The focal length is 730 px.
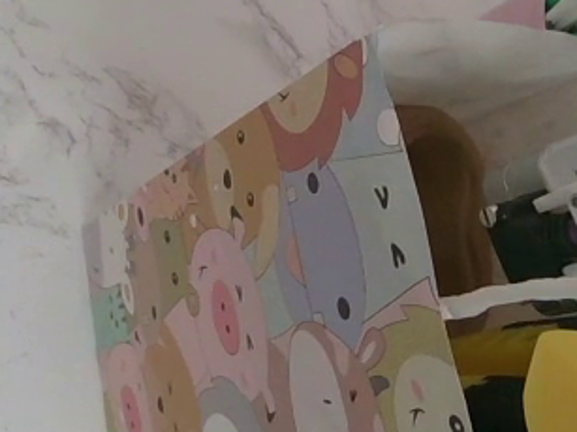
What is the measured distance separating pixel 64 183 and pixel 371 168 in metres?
0.262

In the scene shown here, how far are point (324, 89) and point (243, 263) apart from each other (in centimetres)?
7.7

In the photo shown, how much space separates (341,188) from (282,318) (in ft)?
0.179

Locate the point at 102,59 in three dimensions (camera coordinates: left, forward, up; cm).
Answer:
(11.4, 43.7, 9.6)

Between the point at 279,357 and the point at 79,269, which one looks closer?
the point at 279,357

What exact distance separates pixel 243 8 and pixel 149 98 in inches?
4.10

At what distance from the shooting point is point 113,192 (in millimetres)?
423

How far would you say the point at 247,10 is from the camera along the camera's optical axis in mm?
501

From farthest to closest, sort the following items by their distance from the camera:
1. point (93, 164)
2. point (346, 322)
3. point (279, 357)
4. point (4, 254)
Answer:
point (93, 164)
point (4, 254)
point (279, 357)
point (346, 322)

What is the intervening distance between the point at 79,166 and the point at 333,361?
250mm

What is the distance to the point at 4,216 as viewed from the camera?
0.388 metres

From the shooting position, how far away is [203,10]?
482 millimetres

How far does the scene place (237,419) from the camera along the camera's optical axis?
27.1 cm

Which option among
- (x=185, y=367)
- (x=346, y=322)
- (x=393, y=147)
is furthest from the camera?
(x=185, y=367)

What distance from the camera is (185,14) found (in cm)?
47.5

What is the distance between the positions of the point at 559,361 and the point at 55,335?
342mm

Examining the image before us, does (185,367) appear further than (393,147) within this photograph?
Yes

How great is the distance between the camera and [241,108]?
483 mm

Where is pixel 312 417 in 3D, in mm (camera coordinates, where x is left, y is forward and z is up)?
(-7, 229, -60)

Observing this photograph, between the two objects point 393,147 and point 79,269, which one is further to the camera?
point 79,269

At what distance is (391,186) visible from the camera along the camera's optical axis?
18.7 cm

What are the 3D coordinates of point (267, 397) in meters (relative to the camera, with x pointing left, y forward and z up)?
(0.007, 0.250, -0.060)

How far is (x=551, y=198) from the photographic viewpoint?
7.06 inches
